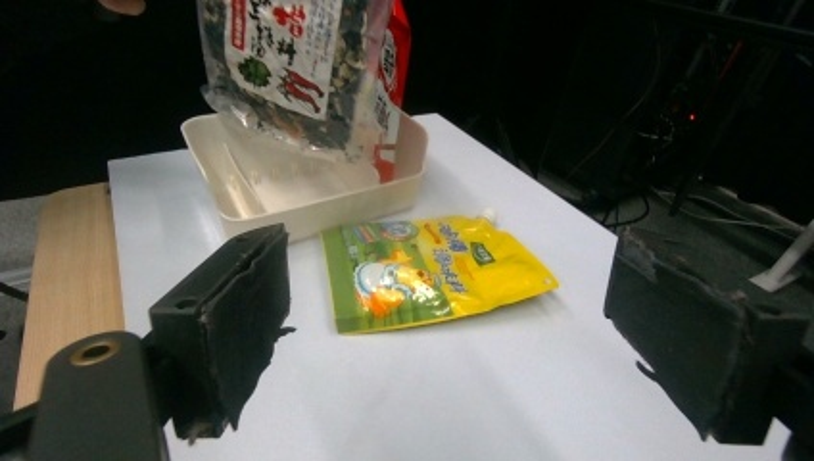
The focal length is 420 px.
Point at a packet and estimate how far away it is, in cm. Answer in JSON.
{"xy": [436, 269], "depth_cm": 38.9}
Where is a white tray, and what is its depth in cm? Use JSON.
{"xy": [275, 187], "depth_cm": 47.9}
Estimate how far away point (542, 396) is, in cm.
31.5
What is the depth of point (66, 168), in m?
1.182
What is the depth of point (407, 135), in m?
0.488
